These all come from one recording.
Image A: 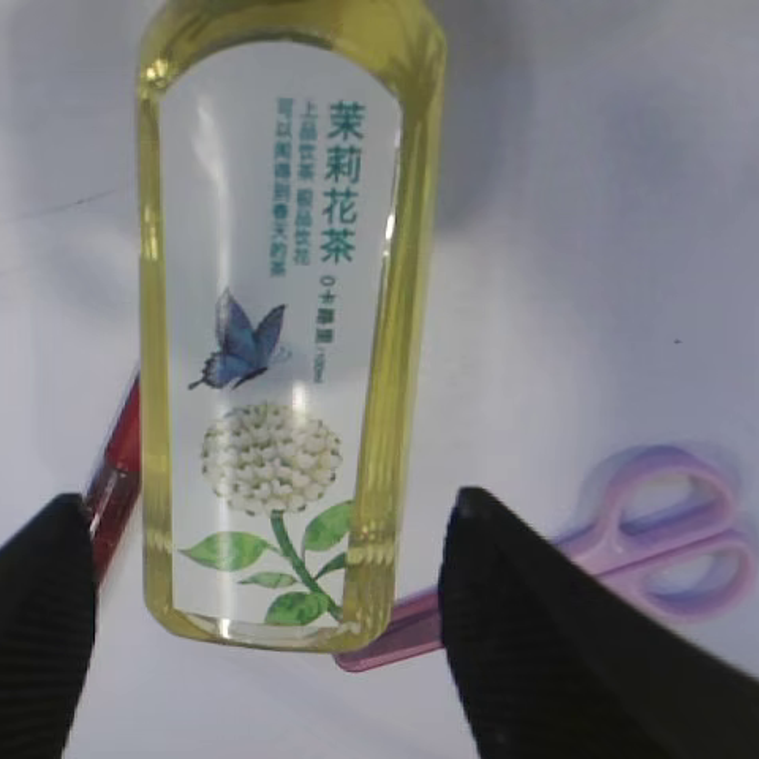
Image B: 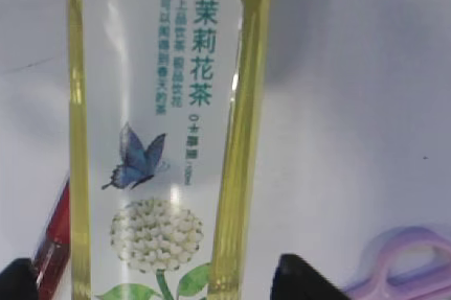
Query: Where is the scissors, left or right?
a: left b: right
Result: b: right
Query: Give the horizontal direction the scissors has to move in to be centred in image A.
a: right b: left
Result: b: left
